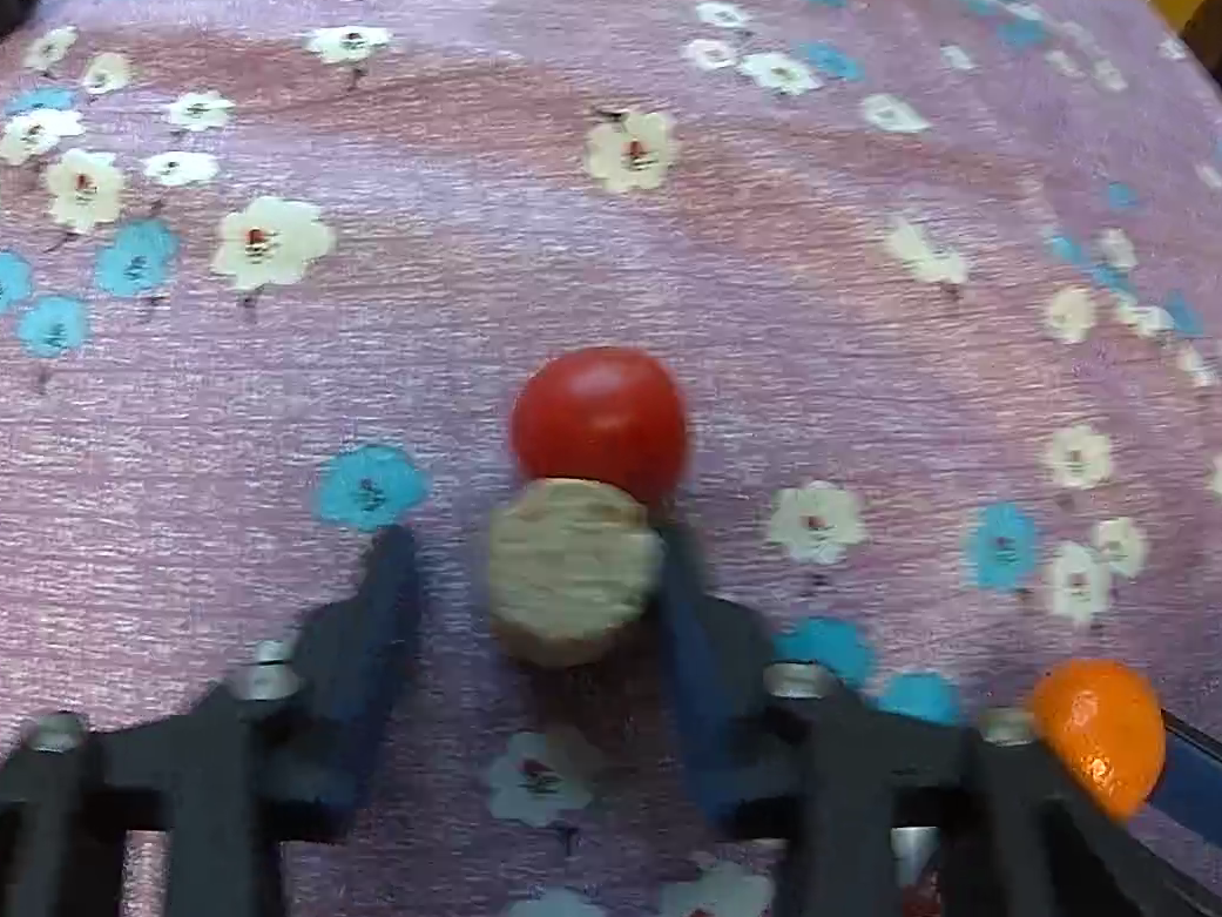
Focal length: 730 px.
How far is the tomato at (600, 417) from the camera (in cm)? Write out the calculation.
Actual size ≈ 3.0 cm
Endpoints: (518, 399), (686, 437)
Size in the image = sqrt((686 - 518)^2 + (437 - 399)^2) = 172 px
Distance = focal length * actual size / size in the image = 730 * 3.0 / 172 = 12.7 cm
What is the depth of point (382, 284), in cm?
15.6
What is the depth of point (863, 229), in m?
0.17
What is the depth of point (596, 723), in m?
0.12
